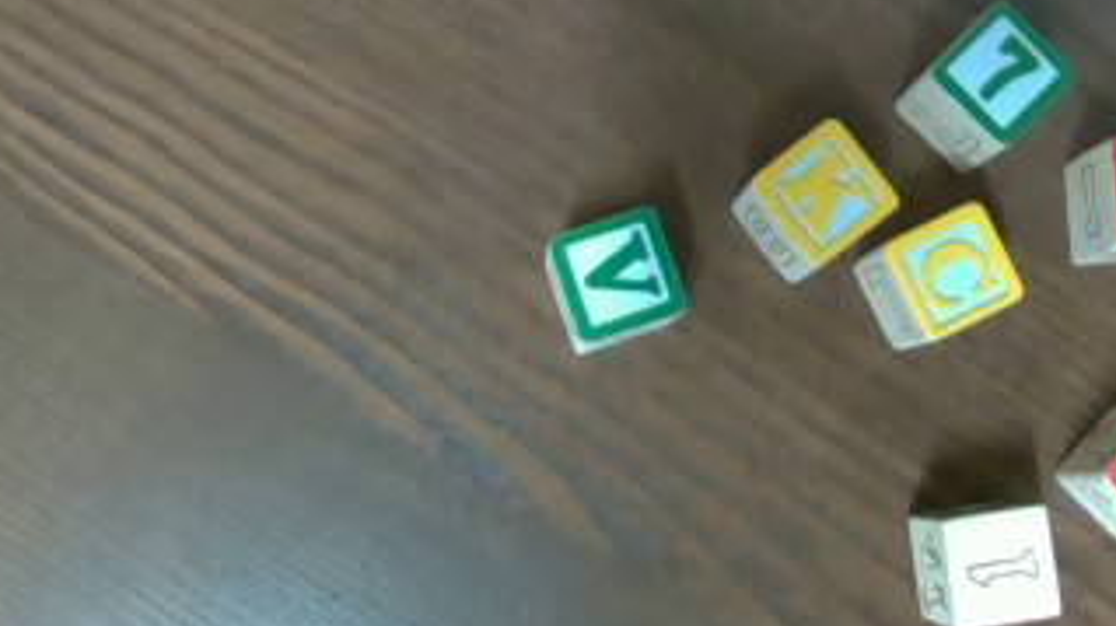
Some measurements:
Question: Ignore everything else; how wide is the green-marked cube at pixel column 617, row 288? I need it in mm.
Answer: 33mm.

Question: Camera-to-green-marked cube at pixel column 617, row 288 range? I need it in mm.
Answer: 303mm.

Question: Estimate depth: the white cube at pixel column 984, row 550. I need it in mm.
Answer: 303mm.

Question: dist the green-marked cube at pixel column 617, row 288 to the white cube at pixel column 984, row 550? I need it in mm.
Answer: 121mm.

